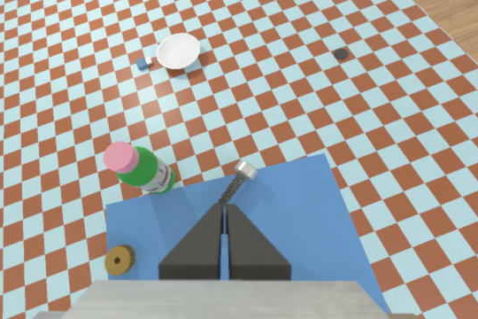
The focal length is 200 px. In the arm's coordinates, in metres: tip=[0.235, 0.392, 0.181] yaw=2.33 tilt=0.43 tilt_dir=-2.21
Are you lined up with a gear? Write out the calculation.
Gear: at (115, 260)
Spot straight below the gripper: (232, 218)
Error right in the image ≈ -0.151 m
Error up in the image ≈ -0.052 m
Image right, in the arm's axes = (cos(yaw), sin(yaw)) = (cos(2.33), sin(2.33)) = (-0.688, 0.725)
Image up, in the arm's axes = (-sin(yaw), cos(yaw)) = (-0.725, -0.688)
Move = error right · image right + error up · image up = -0.151 · (-0.688, 0.725) + (-0.052) · (-0.725, -0.688) = (0.142, -0.074) m
Target = tip + move = (0.235, 0.392) + (0.142, -0.074) = (0.377, 0.318) m
Length of the move = √(0.142² + (-0.074)²) = 0.160 m
Lined up (within 0.02 m)? 0.160 ≥ 0.02, so no
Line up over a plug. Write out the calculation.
Plug: at (143, 63)
Spot straight below the gripper: (232, 218)
Error right in the image ≈ -0.156 m
Error up in the image ≈ 0.268 m
Image right, in the arm's axes = (cos(yaw), sin(yaw)) = (cos(2.33), sin(2.33)) = (-0.688, 0.725)
Image up, in the arm's axes = (-sin(yaw), cos(yaw)) = (-0.725, -0.688)
Move = error right · image right + error up · image up = -0.156 · (-0.688, 0.725) + 0.268 · (-0.725, -0.688) = (-0.087, -0.297) m
Target = tip + move = (0.235, 0.392) + (-0.087, -0.297) = (0.148, 0.095) m
Length of the move = √((-0.087)² + (-0.297)²) = 0.309 m
Lined up before moving (within 0.02 m)? 0.309 ≥ 0.02, so no
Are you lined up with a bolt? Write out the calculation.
Bolt: at (238, 181)
Spot straight below the gripper: (232, 218)
Error right in the image ≈ 0.009 m
Error up in the image ≈ 0.046 m
Image right, in the arm's axes = (cos(yaw), sin(yaw)) = (cos(2.33), sin(2.33)) = (-0.688, 0.725)
Image up, in the arm's axes = (-sin(yaw), cos(yaw)) = (-0.725, -0.688)
Move = error right · image right + error up · image up = 0.009 · (-0.688, 0.725) + 0.046 · (-0.725, -0.688) = (-0.040, -0.025) m
Target = tip + move = (0.235, 0.392) + (-0.040, -0.025) = (0.195, 0.367) m
Length of the move = √((-0.040)² + (-0.025)²) = 0.047 m
Lined up (within 0.02 m)? 0.047 ≥ 0.02, so no
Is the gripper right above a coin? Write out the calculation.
Coin: at (341, 54)
Spot straight below the gripper: (232, 218)
Error right in the image ≈ 0.186 m
Error up in the image ≈ 0.263 m
Image right, in the arm's axes = (cos(yaw), sin(yaw)) = (cos(2.33), sin(2.33)) = (-0.688, 0.725)
Image up, in the arm's axes = (-sin(yaw), cos(yaw)) = (-0.725, -0.688)
Move = error right · image right + error up · image up = 0.186 · (-0.688, 0.725) + 0.263 · (-0.725, -0.688) = (-0.319, -0.046) m
Target = tip + move = (0.235, 0.392) + (-0.319, -0.046) = (-0.084, 0.346) m
Length of the move = √((-0.319)² + (-0.046)²) = 0.322 m
Lined up (within 0.02 m)? 0.322 ≥ 0.02, so no
